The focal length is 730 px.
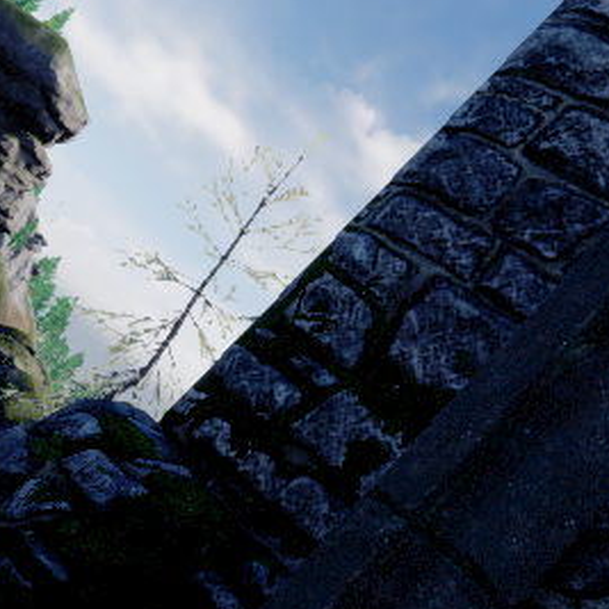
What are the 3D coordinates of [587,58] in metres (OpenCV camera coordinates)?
(2.07, -1.78, 5.98)

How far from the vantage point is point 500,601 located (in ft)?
5.79

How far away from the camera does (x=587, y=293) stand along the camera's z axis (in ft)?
6.74

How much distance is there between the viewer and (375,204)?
5.86 m

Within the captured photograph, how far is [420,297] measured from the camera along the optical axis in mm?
5251

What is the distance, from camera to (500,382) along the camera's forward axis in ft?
6.54

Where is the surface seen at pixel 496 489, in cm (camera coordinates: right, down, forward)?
(46, 46, 178)

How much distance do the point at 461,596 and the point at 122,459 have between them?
3.17 metres

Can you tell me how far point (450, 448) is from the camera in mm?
1899

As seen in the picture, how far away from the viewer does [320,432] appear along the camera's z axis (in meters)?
4.89

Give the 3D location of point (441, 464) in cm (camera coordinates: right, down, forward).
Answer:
(35, 42, 187)

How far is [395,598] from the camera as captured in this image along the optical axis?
170cm

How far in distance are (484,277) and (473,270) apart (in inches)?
3.8

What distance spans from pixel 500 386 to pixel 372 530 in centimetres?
51

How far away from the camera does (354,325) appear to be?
5259 millimetres

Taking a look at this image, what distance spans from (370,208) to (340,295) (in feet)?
2.73
